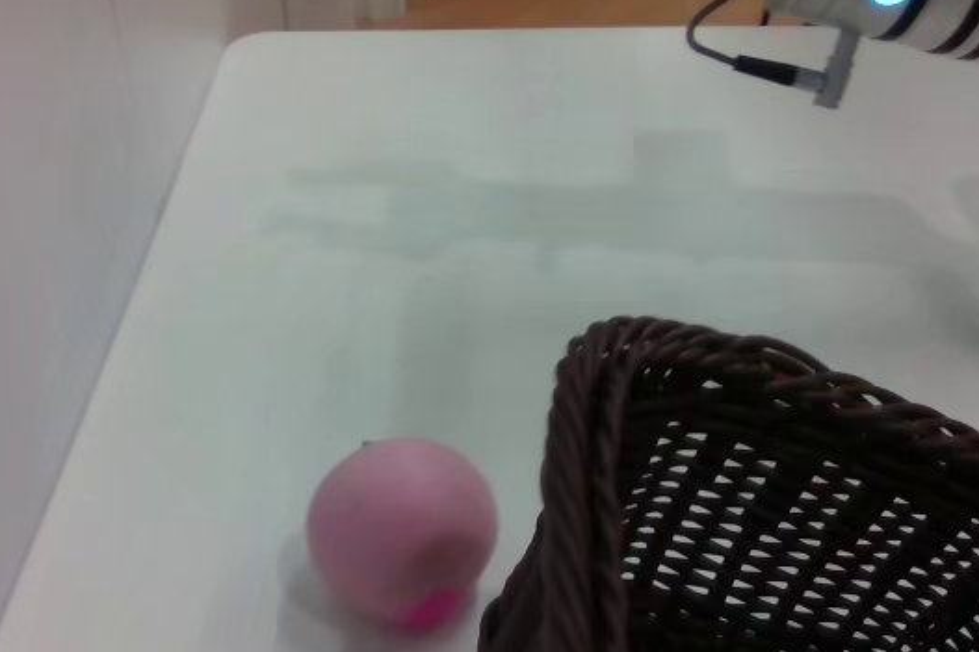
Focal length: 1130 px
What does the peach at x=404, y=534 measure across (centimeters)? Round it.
I'd put it at 6 centimetres.
